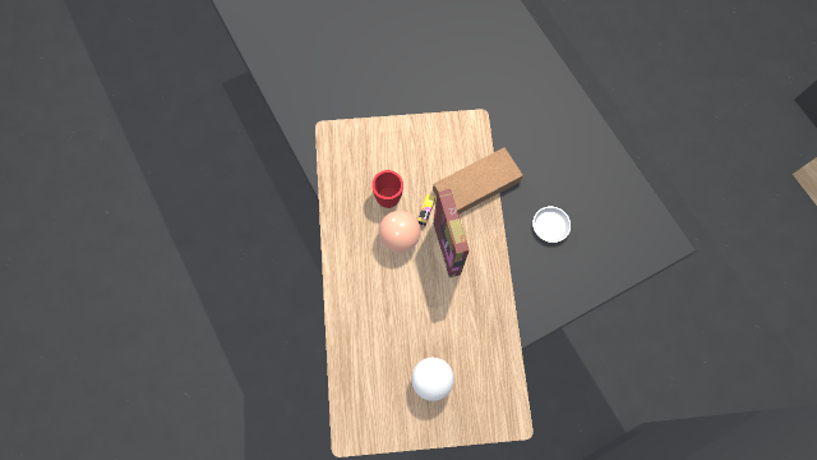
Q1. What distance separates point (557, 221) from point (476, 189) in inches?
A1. 6.0

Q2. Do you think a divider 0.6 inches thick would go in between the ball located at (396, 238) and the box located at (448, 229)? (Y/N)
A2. Y.

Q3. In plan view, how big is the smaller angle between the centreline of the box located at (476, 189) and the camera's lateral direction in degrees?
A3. 29

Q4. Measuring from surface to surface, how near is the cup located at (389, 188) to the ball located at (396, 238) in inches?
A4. 0.7

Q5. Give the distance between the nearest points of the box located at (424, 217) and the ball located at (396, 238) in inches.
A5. 0.3

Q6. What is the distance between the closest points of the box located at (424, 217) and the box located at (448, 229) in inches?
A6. 0.4

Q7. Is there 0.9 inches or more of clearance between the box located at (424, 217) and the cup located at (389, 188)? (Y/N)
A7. Y.

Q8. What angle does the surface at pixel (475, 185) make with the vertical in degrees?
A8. 90

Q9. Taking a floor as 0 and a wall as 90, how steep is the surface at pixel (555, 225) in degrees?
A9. 0

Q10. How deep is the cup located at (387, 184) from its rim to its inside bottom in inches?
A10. 2.2

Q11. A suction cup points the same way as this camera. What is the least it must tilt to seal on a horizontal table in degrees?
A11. 18

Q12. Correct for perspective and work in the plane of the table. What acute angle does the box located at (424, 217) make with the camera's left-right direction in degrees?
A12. 71

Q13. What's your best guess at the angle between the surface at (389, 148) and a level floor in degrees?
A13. 0

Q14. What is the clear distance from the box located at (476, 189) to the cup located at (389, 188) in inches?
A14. 2.1

